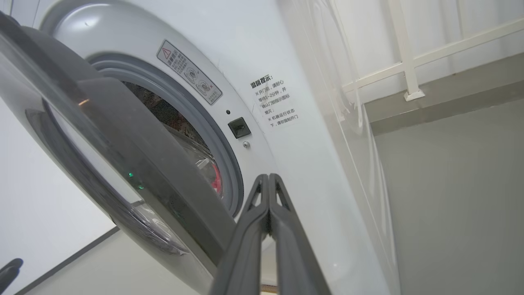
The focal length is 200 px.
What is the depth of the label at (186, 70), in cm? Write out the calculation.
Real size ~ 8.0 cm
Edge pixels: (160, 47), (218, 98)
Apparent size = sqrt((218 - 160)**2 + (98 - 47)**2) = 77 px
Distance from the camera = focal length * real size / apparent size = 200 * 8.0 / 77 = 20.8 cm
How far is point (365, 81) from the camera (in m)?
0.851
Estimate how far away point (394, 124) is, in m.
0.804
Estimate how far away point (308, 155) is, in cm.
19.5
